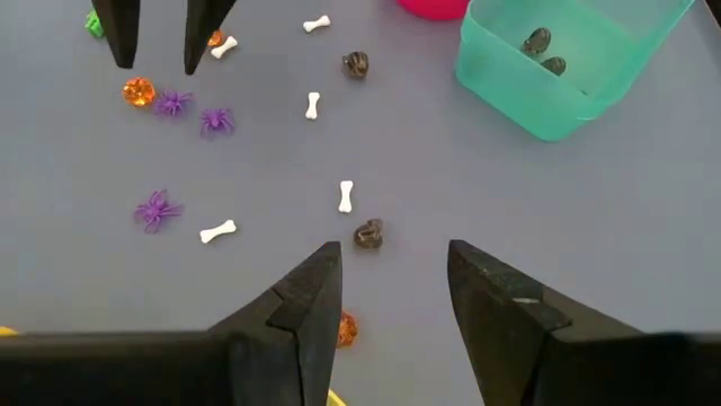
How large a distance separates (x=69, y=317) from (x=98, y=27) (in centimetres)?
24.8

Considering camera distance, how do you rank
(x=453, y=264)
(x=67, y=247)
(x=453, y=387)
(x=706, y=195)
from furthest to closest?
(x=706, y=195) > (x=67, y=247) > (x=453, y=387) > (x=453, y=264)

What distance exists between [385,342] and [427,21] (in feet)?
0.953

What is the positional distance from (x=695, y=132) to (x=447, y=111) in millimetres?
216

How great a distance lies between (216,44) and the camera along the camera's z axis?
326 millimetres

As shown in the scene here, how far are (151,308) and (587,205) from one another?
326 mm

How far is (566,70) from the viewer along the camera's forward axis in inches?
13.08

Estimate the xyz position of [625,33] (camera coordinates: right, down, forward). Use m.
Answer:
(0.260, -0.165, 0.352)

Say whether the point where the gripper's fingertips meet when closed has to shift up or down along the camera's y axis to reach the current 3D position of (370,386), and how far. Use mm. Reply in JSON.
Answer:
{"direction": "down", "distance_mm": 97}

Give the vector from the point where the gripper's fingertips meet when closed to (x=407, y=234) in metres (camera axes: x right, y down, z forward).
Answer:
(0.025, 0.004, 0.159)

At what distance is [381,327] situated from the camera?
0.243m

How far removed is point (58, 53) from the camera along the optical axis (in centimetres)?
31.9

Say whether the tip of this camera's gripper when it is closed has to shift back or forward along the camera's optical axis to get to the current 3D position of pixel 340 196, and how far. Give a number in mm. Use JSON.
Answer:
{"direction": "forward", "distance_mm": 168}

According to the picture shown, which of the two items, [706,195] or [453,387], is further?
[706,195]

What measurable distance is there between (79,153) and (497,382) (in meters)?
0.331

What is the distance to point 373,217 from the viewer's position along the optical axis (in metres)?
0.272

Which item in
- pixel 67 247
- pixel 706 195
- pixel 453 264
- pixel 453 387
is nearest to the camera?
pixel 453 264

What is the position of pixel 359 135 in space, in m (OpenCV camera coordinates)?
(0.001, -0.055, 0.298)

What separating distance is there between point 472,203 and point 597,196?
4.00 inches

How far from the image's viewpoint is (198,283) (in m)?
0.250

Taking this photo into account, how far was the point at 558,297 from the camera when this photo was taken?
2.75 inches

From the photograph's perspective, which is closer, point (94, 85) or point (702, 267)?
point (702, 267)

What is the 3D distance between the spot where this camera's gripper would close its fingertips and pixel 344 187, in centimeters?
17.1

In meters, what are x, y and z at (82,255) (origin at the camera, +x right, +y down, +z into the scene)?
(-0.193, 0.037, 0.254)

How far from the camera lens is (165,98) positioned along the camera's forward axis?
0.302 m

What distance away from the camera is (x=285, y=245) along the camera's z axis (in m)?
0.262
